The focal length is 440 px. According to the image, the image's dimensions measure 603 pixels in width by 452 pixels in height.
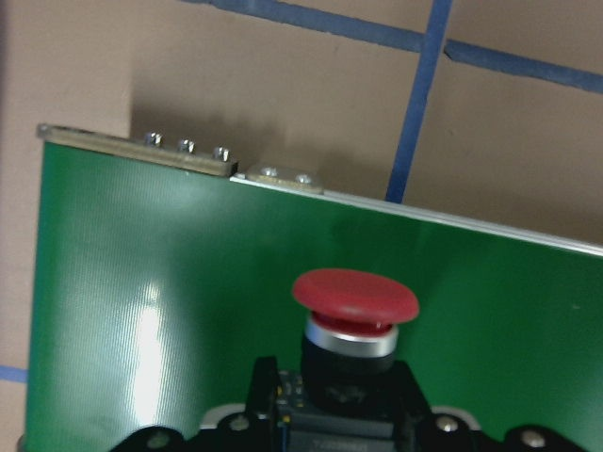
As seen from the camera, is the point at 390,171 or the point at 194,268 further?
the point at 390,171

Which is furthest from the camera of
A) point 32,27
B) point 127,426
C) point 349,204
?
point 32,27

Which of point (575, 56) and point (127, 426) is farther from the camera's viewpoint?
point (575, 56)

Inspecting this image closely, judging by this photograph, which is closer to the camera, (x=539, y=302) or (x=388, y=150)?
(x=539, y=302)

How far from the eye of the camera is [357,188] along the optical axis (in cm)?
25.2

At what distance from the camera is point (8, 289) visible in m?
0.27

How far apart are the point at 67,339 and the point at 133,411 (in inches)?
1.76

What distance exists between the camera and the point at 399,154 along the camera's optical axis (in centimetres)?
24.7

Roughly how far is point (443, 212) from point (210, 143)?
13.9cm

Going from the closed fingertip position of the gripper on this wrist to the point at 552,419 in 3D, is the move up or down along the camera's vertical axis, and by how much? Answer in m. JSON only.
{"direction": "down", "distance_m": 0.033}

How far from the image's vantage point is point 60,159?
0.584 ft

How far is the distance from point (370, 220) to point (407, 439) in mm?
88

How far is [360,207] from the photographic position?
0.602 ft

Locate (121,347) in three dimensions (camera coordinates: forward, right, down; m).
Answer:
(0.197, -0.083, 0.054)

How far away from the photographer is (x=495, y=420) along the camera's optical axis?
0.21 m

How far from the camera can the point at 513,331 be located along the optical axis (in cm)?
19.7

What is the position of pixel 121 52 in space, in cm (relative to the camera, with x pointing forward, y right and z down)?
(23.4, -9.8, -9.4)

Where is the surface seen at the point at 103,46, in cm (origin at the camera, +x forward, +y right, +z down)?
(23.4, -10.8, -9.7)

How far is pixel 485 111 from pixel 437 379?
147mm

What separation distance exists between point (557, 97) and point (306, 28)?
0.14m

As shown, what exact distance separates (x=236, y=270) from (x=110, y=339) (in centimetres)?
6.6

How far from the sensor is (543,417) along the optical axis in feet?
0.68

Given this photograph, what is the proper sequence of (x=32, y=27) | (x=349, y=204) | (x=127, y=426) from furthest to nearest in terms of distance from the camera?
(x=32, y=27)
(x=127, y=426)
(x=349, y=204)

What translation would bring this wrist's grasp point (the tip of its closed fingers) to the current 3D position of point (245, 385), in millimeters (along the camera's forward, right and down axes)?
(41, -39, 15)

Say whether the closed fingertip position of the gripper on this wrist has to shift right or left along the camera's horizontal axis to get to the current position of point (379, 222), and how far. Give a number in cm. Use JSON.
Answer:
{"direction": "right", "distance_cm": 1.9}

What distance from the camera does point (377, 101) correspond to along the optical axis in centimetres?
24.1

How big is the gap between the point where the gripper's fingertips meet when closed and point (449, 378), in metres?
0.07
